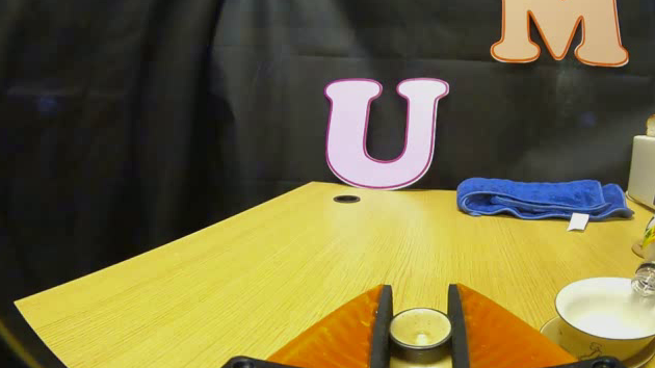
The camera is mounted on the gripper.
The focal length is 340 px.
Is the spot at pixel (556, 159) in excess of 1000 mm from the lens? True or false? false
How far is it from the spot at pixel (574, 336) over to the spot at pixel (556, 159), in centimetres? Straight line: 65.9 cm.
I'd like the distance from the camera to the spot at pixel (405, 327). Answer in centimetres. About 11.8 cm.
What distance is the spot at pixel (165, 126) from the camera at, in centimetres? It's about 72.6 cm away.
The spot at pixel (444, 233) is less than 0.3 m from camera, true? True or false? false
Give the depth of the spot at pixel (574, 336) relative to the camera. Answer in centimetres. Approximately 13.6 cm.
